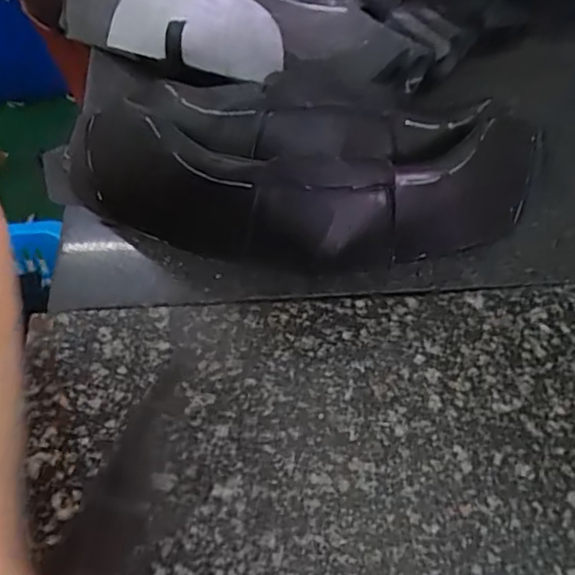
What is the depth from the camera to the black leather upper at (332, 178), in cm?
32.5
